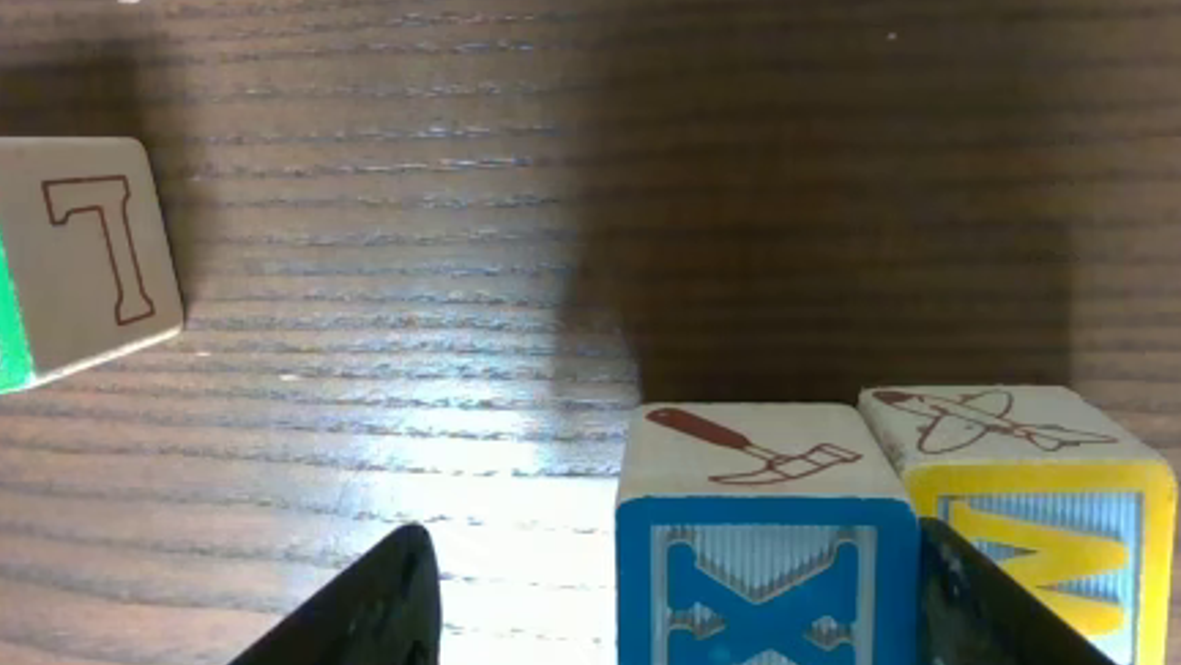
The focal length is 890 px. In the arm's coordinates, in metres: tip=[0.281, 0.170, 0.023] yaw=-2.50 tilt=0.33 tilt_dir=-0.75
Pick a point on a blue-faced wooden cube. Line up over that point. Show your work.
Blue-faced wooden cube: pixel (764, 513)
Where the gripper would land: (654, 601)
Gap right in the image ~ 0.012 m
Gap up in the image ~ 0.011 m
Image right, in the arm's axes = (cos(yaw), sin(yaw)) = (cos(-2.50), sin(-2.50)) = (-0.801, -0.598)
Image up, in the arm's axes = (-sin(yaw), cos(yaw)) = (0.598, -0.801)
Move = gap right * image right + gap up * image up = 0.012 * (-0.801, -0.598) + 0.011 * (0.598, -0.801) = (-0.003, -0.016) m
New position = tip + move = (0.281, 0.170) + (-0.003, -0.016) = (0.278, 0.154) m
Length of the move = sqrt((-0.003)**2 + (-0.016)**2) = 0.016 m
Lined up before the move (within 0.02 m)? 0.016 < 0.02, so yes
